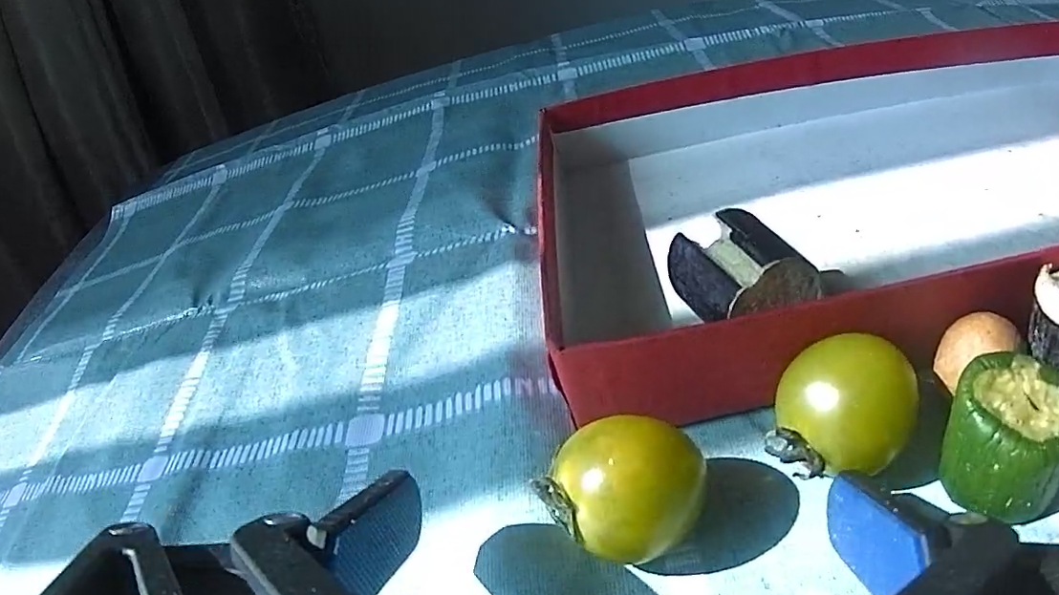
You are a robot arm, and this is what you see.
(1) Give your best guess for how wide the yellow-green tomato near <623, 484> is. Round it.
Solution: approx. 3 centimetres
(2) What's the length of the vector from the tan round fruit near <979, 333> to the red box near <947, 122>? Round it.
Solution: approx. 18 centimetres
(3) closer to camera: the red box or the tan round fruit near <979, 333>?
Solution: the tan round fruit
